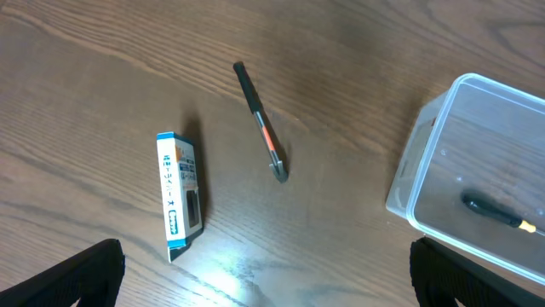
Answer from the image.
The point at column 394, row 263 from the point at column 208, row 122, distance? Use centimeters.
Looks like 33.2 centimeters.
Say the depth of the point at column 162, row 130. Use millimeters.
It's 404 millimeters away.
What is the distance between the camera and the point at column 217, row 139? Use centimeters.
Roughly 40.2 centimeters from the viewpoint.
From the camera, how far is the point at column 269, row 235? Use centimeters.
It's about 38.8 centimeters away.
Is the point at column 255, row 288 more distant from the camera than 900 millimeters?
no
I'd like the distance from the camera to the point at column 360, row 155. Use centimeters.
39.9 centimeters or so.
